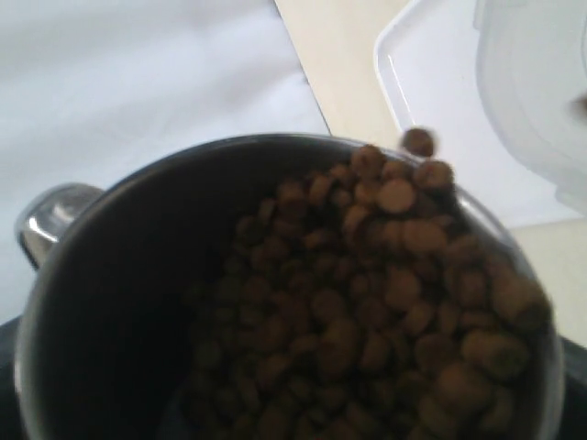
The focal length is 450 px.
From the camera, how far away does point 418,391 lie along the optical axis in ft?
0.21

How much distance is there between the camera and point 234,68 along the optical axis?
55.6 cm

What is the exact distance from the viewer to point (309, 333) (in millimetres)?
82

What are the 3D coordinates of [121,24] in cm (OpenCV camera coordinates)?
(-19.5, -20.1, 52.2)

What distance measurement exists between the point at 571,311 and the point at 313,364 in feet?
1.09

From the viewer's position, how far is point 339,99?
0.53m

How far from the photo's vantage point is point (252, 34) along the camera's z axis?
0.57m

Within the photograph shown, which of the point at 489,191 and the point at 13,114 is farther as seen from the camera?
the point at 13,114

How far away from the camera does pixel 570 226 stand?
1.015 ft

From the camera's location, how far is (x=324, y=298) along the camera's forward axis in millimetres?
93

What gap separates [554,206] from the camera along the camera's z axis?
0.32 m

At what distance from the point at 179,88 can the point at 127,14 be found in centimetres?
10.4

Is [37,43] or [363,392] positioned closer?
[363,392]

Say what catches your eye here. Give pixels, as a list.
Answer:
- tilted mug (109,302)
- kibble (384,274)

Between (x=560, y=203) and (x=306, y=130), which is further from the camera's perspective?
(x=306, y=130)

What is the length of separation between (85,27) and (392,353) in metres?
0.54

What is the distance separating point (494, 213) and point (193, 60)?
375mm

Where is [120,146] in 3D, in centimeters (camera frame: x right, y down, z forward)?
(-18.5, -5.8, 49.1)
